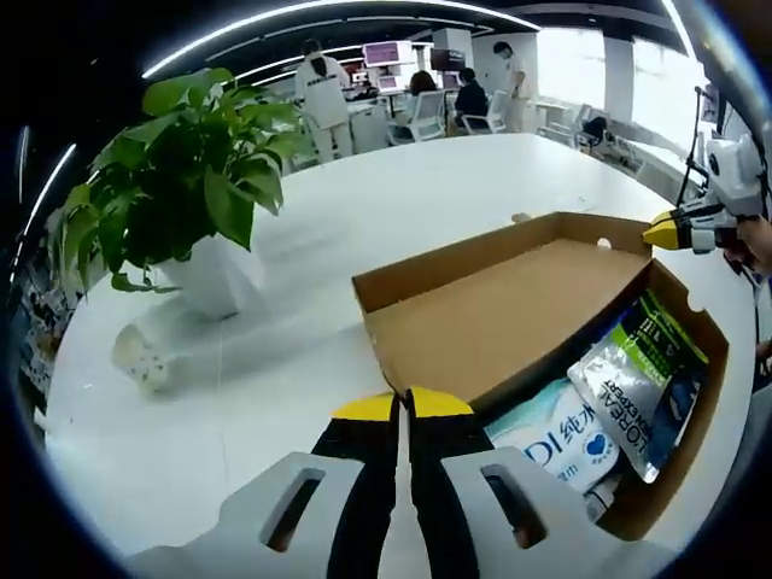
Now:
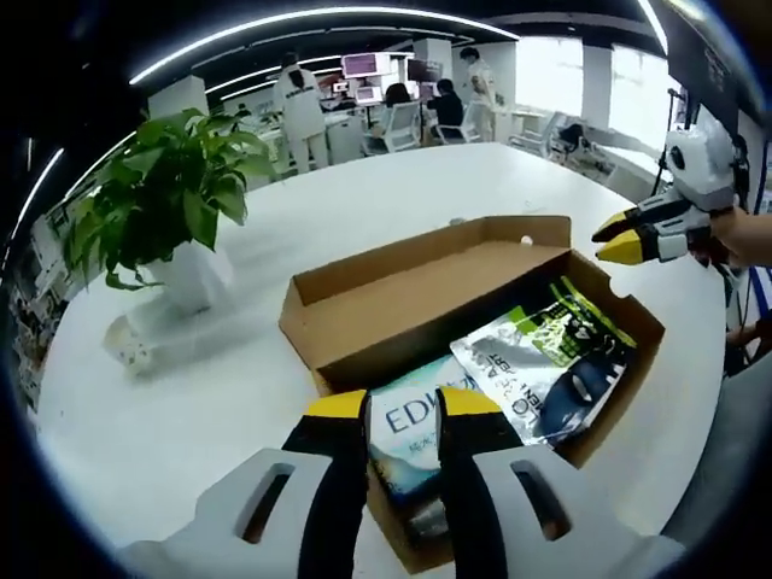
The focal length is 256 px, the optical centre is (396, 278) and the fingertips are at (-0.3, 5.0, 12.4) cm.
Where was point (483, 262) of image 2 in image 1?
[553, 264]
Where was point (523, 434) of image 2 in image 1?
[635, 463]
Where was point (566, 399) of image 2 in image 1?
[666, 422]
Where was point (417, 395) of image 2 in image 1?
[538, 436]
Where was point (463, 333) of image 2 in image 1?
[576, 357]
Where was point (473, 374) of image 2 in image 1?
[592, 404]
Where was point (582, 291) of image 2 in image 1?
[665, 305]
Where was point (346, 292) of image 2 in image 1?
[412, 298]
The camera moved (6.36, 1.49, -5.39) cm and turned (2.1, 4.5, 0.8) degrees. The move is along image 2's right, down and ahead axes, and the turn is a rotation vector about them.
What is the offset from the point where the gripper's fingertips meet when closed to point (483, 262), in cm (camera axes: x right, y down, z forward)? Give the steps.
Match in image 1: (553, 264)
Lens distortion: too large to triangulate
Depth by eye ≈ 28.9 cm
Right of the camera ≈ 10.2 cm
Down from the camera ≈ -1.9 cm
Offset = (right, down, depth) - fingertips = (10.2, -1.9, 28.9) - (-0.3, 5.0, 12.4) = (10.5, -6.9, 16.5) cm
Would the fingertips close on that exact spot? no
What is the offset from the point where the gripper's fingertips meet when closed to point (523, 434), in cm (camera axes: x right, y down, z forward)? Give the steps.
Match in image 1: (635, 463)
Lens distortion: too large to triangulate
Depth by eye ≈ 13.2 cm
Right of the camera ≈ 8.6 cm
Down from the camera ≈ 10.5 cm
Offset = (right, down, depth) - fingertips = (8.6, 10.5, 13.2) - (-0.3, 5.0, 12.4) = (8.9, 5.5, 0.8) cm
Would the fingertips close on that exact spot? no
